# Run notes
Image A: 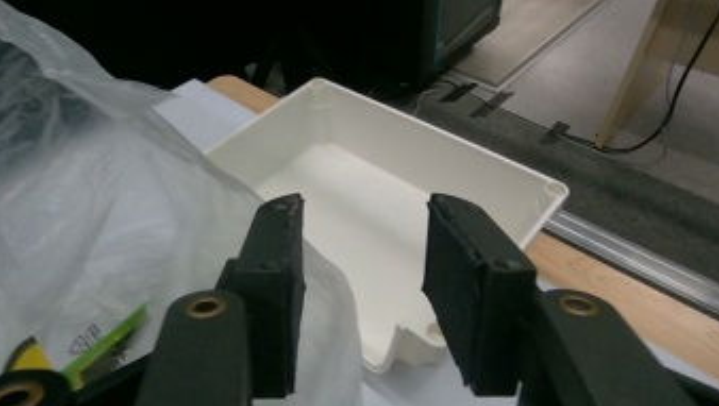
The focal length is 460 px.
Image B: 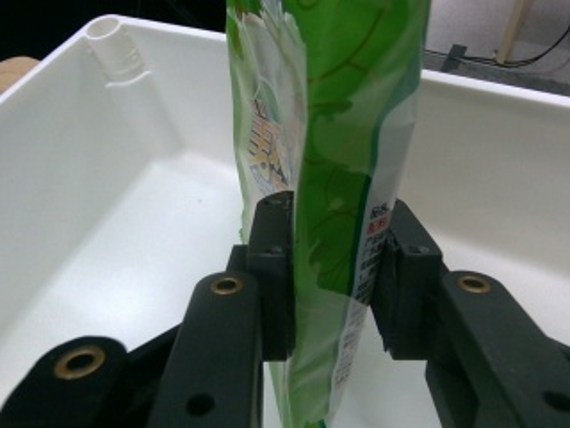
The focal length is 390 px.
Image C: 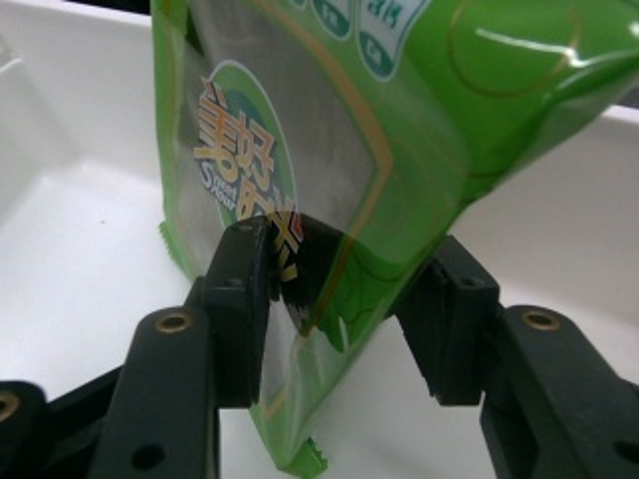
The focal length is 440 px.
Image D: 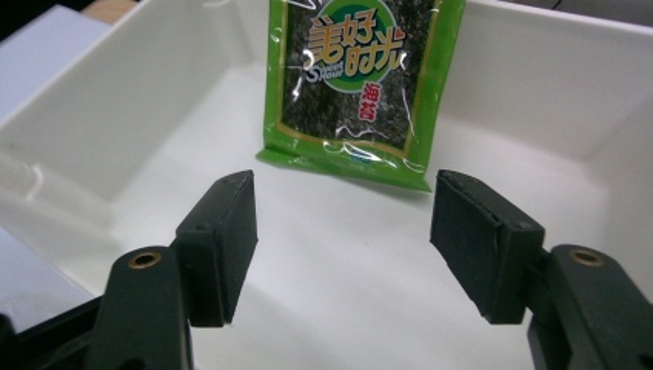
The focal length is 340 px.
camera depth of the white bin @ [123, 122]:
214 mm
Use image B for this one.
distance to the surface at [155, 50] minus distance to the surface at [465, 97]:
59 mm
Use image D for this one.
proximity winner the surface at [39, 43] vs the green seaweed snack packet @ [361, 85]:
The green seaweed snack packet @ [361, 85]
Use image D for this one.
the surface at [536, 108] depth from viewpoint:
190 mm
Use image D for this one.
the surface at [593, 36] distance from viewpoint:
152 mm
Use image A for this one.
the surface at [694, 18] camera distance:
1307 mm
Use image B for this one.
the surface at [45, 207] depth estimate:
192 mm
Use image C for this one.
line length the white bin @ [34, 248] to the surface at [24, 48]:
83 mm
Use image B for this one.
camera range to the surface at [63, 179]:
195 mm
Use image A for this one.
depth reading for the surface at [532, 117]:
1744 mm
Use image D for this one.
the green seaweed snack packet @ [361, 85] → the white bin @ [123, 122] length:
153 mm
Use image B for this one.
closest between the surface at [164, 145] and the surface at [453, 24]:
The surface at [164, 145]
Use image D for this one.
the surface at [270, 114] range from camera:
213 mm
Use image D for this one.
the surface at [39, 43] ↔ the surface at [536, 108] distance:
461 mm
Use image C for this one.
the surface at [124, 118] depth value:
174 mm
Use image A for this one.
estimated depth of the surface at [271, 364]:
76 mm
